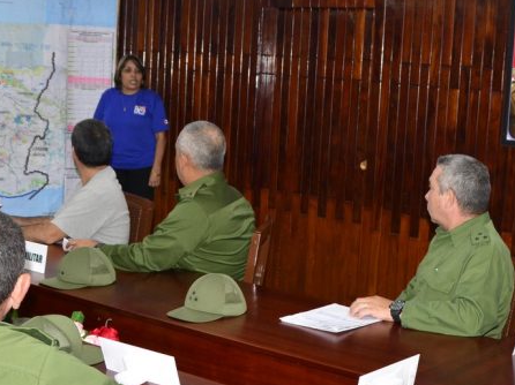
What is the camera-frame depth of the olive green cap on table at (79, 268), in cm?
342.2
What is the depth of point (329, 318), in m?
3.156
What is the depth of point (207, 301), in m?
3.104
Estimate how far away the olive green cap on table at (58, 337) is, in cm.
253.1
